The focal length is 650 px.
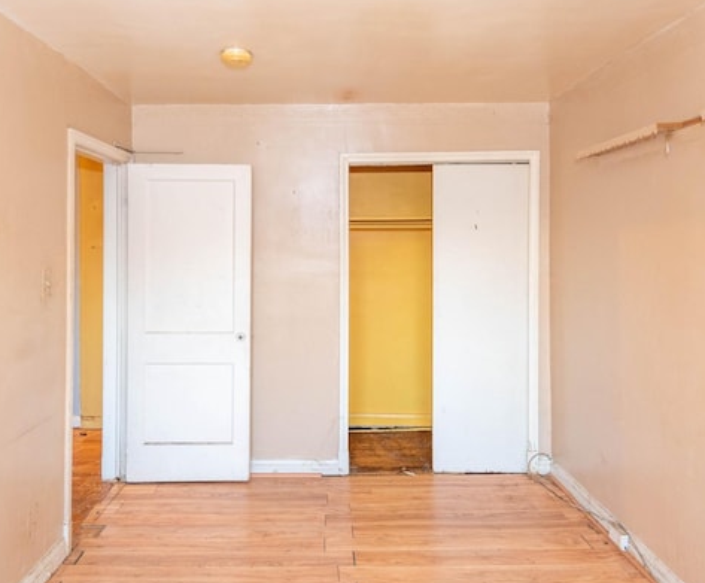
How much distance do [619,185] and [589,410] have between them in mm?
1183

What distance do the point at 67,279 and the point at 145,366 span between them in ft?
3.51

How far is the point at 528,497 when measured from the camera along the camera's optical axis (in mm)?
3712

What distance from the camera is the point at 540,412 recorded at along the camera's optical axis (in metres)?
4.14

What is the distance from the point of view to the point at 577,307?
11.9ft

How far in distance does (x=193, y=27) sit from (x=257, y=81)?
82 cm

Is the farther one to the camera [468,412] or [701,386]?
[468,412]

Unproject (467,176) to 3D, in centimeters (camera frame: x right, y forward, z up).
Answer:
(72, 417, 72)

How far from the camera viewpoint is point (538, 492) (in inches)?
149

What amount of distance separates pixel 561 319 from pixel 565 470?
902 mm

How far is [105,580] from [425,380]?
327 centimetres

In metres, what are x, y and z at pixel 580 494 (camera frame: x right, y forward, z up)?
(1.27, 3.57, -1.13)

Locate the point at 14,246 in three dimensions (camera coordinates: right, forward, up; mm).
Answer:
(-1291, 2504, 168)

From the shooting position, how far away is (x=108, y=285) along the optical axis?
4.03 m

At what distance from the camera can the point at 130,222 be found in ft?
12.9

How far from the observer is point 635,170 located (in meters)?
2.95

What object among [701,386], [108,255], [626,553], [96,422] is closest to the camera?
[701,386]

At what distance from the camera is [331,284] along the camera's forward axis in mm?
4154

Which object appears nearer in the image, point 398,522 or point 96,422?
point 398,522

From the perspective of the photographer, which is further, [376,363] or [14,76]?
[376,363]

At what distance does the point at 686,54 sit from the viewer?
2557mm

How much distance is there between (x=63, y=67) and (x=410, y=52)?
5.17 feet

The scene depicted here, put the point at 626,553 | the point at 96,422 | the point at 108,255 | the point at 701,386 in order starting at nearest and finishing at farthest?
the point at 701,386 < the point at 626,553 < the point at 108,255 < the point at 96,422
